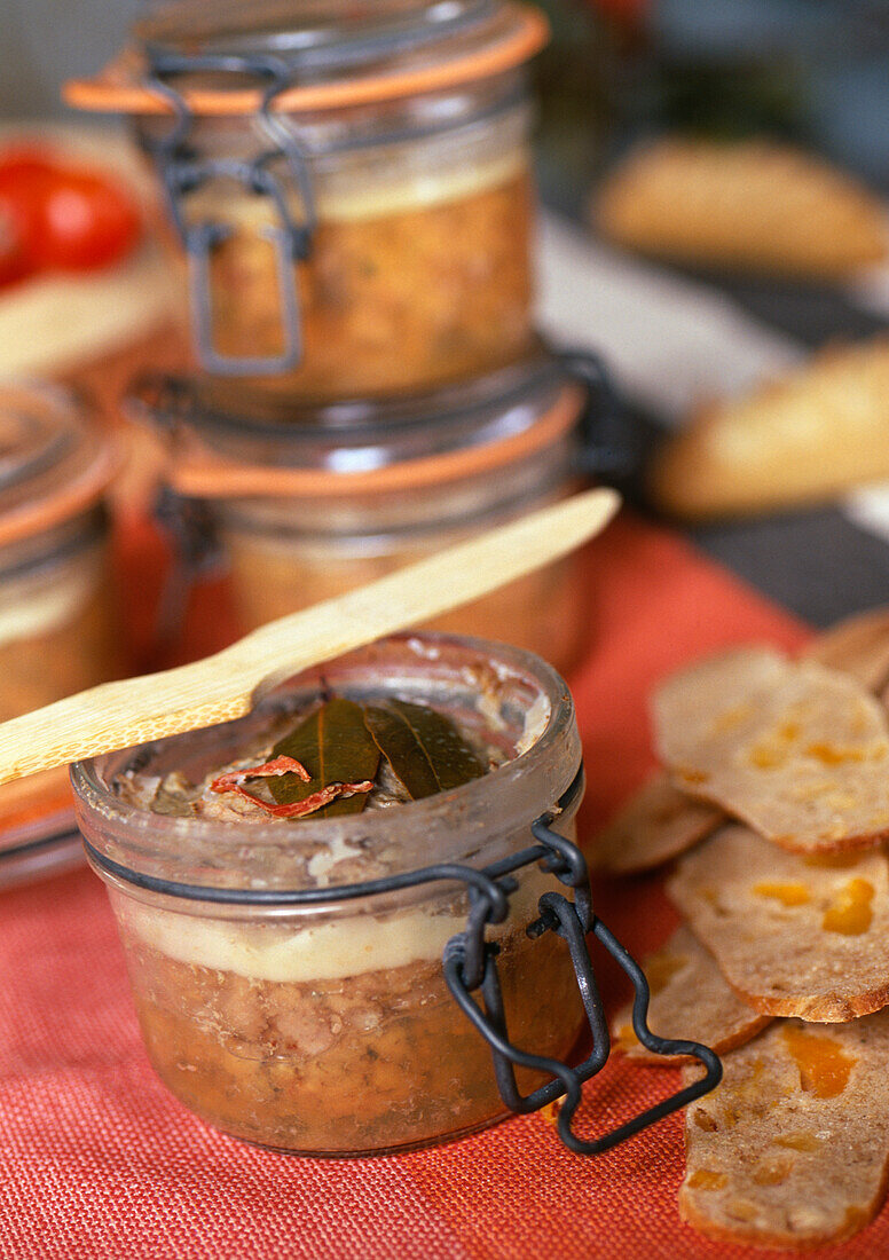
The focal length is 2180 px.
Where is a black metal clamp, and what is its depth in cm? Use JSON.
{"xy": [482, 968], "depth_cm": 36.9}
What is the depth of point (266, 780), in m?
0.397
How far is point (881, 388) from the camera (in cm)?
61.8
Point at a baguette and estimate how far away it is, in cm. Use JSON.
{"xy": [742, 210], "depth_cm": 77.6}
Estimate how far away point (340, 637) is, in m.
0.420
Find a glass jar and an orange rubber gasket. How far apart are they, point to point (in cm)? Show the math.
Glass jar: pixel (333, 957), depth: about 37.5 cm
Orange rubber gasket: pixel (393, 478), depth: about 50.8 cm
Gap across the image: about 9.2 cm
Depth gap = 50.8 - 37.5 = 13.3 cm
Straight-line distance = sqrt(gap across the image^2 + depth gap^2) = sqrt(9.2^2 + 13.3^2) = 16.2 cm
